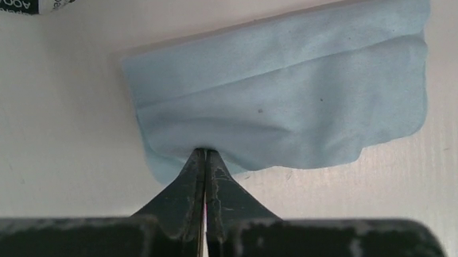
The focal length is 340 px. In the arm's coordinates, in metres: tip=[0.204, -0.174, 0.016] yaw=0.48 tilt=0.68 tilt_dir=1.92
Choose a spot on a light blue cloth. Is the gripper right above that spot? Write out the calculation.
Light blue cloth: pixel (295, 90)
Going straight down, the gripper lands at: (203, 152)
Offset right in the image ~ 0.040 m
Offset up in the image ~ 0.030 m
Image right, in the arm's axes = (cos(yaw), sin(yaw)) = (cos(0.48), sin(0.48)) = (0.887, 0.462)
Image up, in the arm's axes = (-sin(yaw), cos(yaw)) = (-0.462, 0.887)
Move = offset right * image right + offset up * image up = 0.040 * (0.887, 0.462) + 0.030 * (-0.462, 0.887) = (0.022, 0.045) m
Target = tip + move = (0.204, -0.174) + (0.022, 0.045) = (0.226, -0.129) m
Length of the move = sqrt(0.022**2 + 0.045**2) = 0.050 m
Lined up (within 0.02 m)? 0.050 >= 0.02, so no
